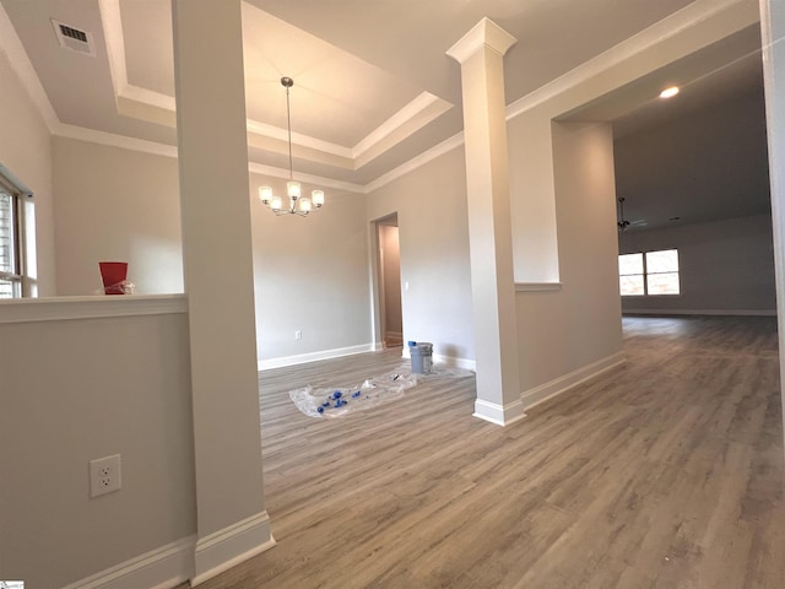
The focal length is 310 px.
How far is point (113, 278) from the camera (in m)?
1.26
